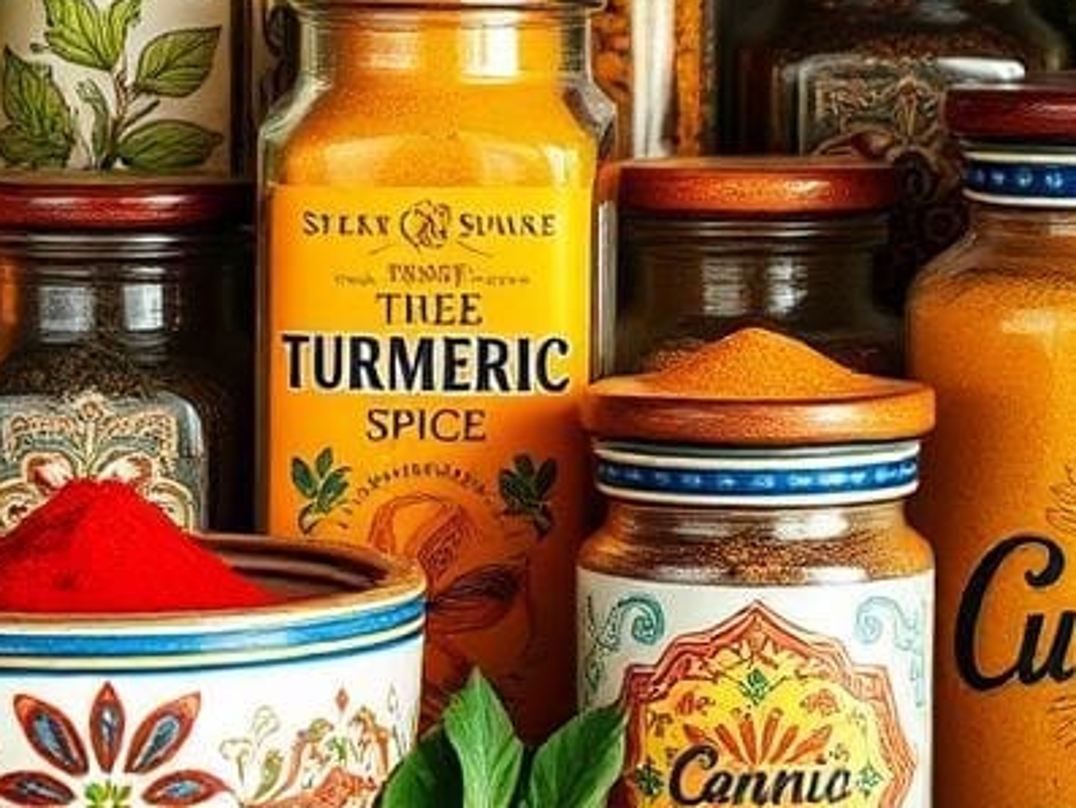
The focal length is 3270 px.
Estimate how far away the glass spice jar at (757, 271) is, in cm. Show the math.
Opposite edges: (614, 329), (901, 329)
Real span ~ 9.0 cm
Apparent span = 901 - 614 = 287 px
Distance from the camera = focal length * real span / apparent span = 3270 * 9.0 / 287 = 102.5 cm
